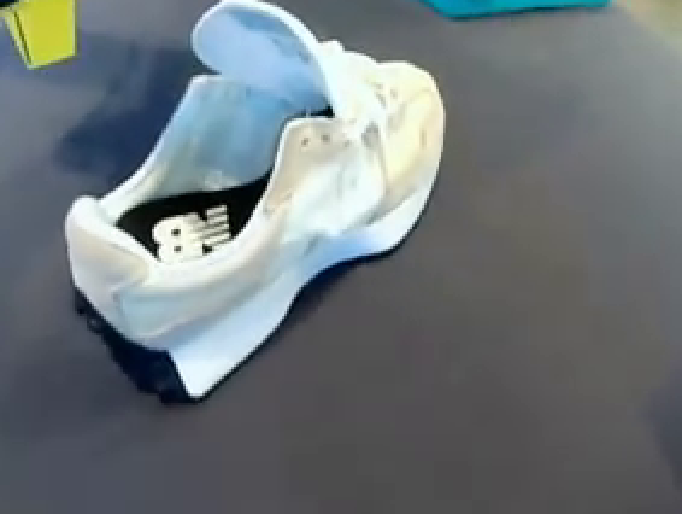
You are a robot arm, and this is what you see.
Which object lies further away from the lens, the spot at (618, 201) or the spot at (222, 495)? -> spot at (618, 201)
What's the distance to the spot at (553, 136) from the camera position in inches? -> 16.1
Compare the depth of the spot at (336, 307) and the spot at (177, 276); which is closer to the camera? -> spot at (177, 276)
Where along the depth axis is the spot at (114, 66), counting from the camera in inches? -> 19.4
